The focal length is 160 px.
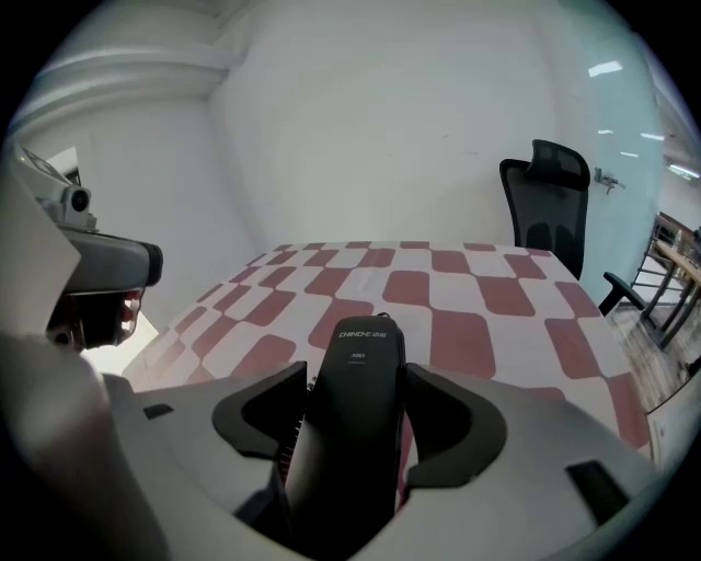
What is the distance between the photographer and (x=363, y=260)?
336 millimetres

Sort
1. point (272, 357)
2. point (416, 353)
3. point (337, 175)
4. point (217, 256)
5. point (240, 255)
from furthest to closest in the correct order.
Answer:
point (240, 255) → point (217, 256) → point (337, 175) → point (272, 357) → point (416, 353)

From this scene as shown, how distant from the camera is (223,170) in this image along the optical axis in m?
0.98

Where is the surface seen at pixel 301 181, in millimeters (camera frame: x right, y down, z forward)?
(-311, -607, 901)

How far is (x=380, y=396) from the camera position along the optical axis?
0.09 metres

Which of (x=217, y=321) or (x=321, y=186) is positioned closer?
(x=217, y=321)

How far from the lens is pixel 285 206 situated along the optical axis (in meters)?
1.03

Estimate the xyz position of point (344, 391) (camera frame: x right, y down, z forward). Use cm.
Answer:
(-0.5, 6.9, 9.1)

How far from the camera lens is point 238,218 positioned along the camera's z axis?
118.4 cm

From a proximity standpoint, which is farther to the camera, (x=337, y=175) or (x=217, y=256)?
(x=217, y=256)

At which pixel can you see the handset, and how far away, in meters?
(357, 405), 0.084 meters

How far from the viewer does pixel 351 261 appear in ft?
1.12

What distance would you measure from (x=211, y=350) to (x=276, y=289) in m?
0.15

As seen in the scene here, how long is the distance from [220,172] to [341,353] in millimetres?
1620

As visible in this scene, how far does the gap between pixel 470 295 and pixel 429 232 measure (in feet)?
2.46

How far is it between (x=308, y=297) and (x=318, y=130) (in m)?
0.95

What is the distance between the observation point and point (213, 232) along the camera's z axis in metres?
1.00

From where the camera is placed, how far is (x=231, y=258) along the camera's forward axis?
1.16m

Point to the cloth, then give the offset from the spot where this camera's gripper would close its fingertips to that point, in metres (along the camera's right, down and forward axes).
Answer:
[459, 296], offset (0.151, -0.032, 0.094)
